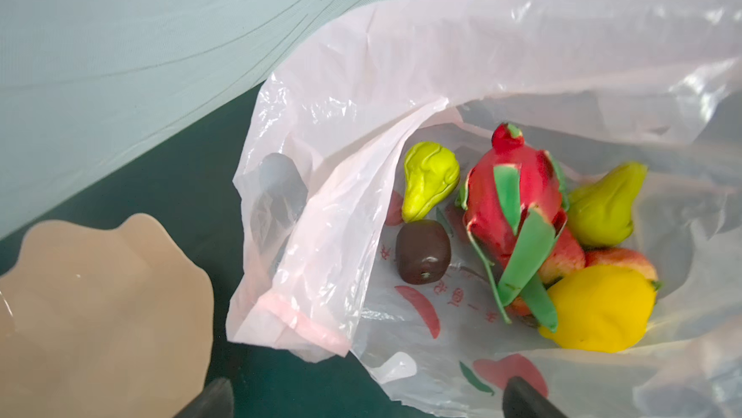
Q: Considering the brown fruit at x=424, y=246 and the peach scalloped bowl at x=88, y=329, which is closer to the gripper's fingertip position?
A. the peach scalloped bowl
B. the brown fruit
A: B
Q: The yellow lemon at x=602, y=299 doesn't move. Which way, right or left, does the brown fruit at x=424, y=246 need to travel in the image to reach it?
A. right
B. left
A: A
